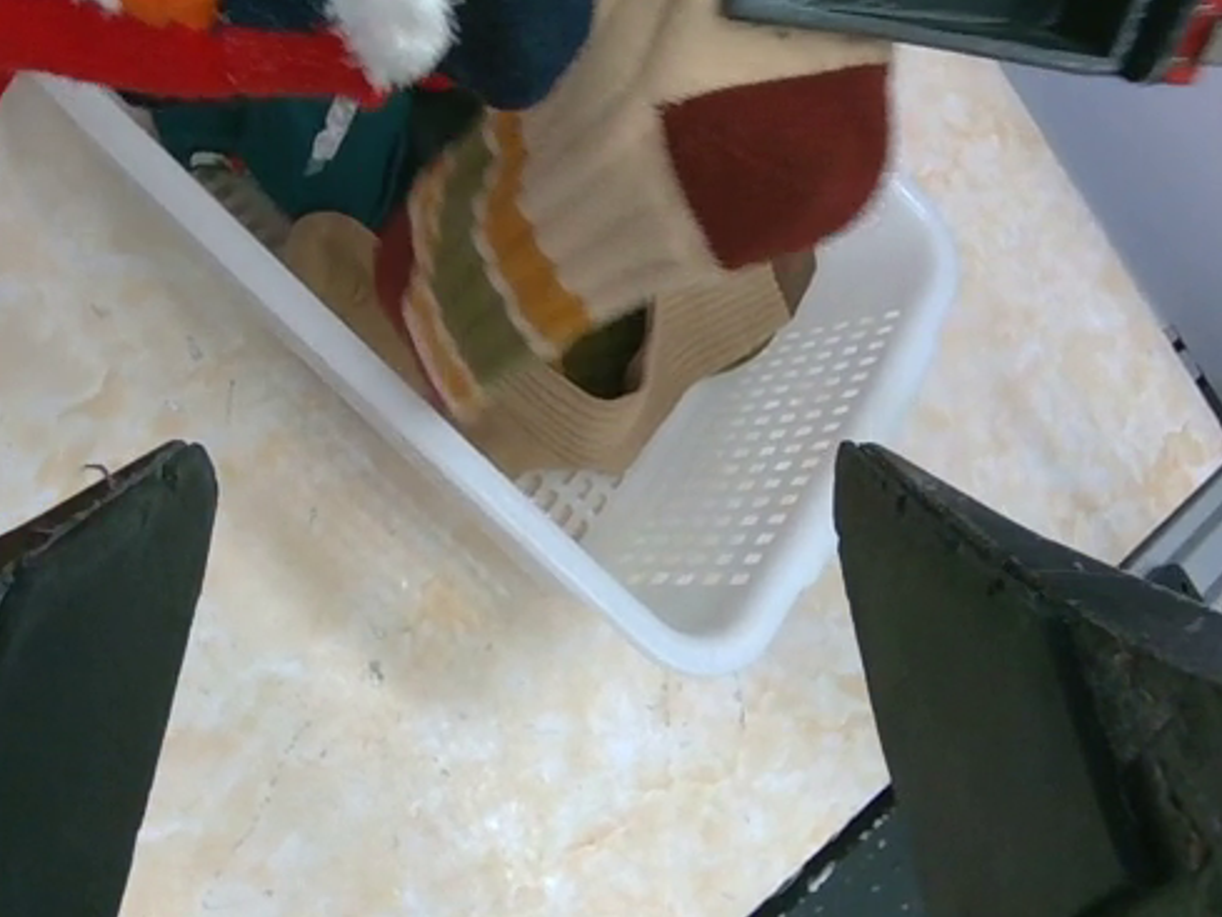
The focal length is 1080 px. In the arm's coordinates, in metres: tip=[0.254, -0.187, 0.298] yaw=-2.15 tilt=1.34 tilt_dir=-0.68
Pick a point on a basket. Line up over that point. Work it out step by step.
Basket: at (690, 543)
Where the gripper would land: (202, 706)
Offset right in the picture ≈ 0.175 m
Offset up in the picture ≈ 0.065 m
Picture right, in the arm's axes = (cos(yaw), sin(yaw)) = (cos(-2.15), sin(-2.15)) = (-0.547, -0.837)
Picture up, in the arm's axes = (-sin(yaw), cos(yaw)) = (0.837, -0.547)
Move = offset right · picture right + offset up · picture up = 0.175 · (-0.547, -0.837) + 0.065 · (0.837, -0.547) = (-0.041, -0.182) m
Goal = tip + move = (0.254, -0.187) + (-0.041, -0.182) = (0.213, -0.369) m
Length of the move = √((-0.041)² + (-0.182)²) = 0.187 m
Already lined up (within 0.02 m)? 0.187 ≥ 0.02, so no
